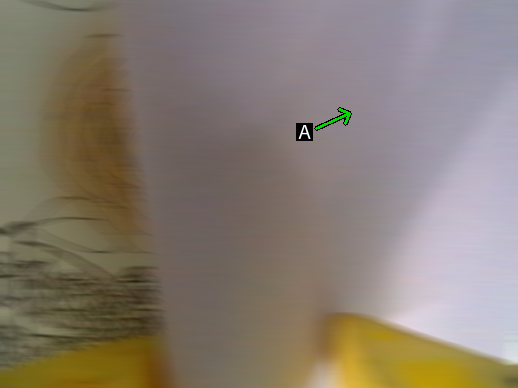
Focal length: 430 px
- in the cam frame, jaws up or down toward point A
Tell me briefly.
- Up in the wrist-cam view.
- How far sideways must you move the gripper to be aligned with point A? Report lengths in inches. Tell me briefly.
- Roughly 0.7 inches to the right for point A.
